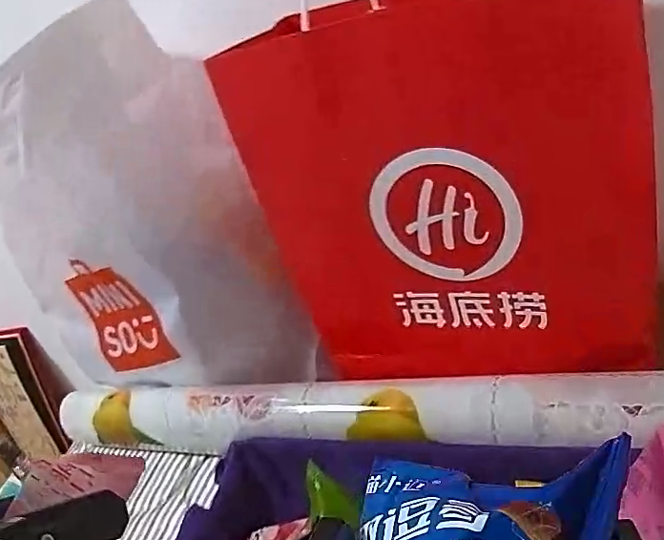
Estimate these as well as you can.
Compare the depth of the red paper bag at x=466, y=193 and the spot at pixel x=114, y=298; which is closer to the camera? The red paper bag at x=466, y=193
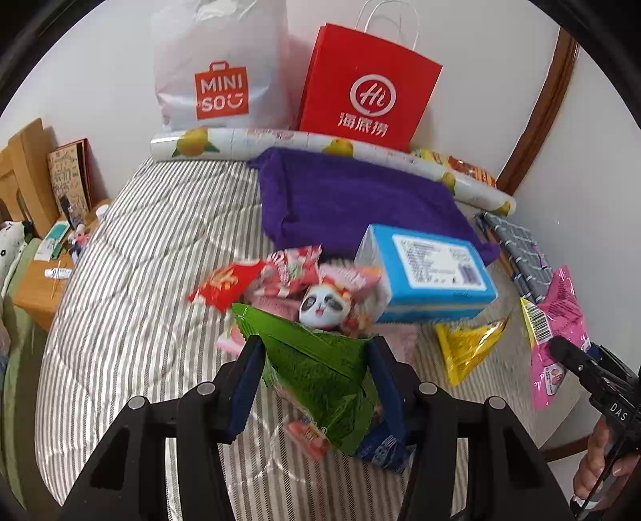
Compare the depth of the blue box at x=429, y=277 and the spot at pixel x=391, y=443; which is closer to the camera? The spot at pixel x=391, y=443
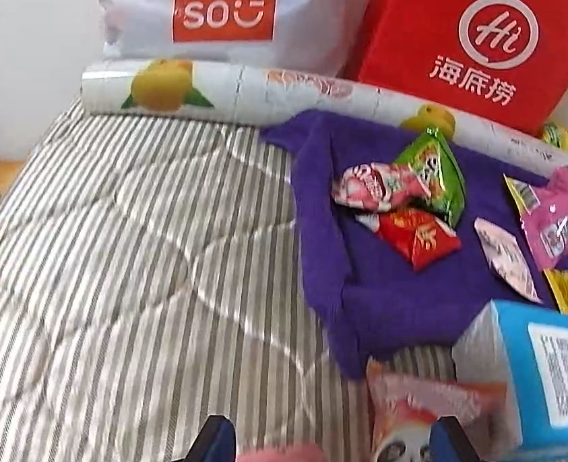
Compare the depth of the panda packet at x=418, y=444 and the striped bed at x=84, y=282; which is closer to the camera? The panda packet
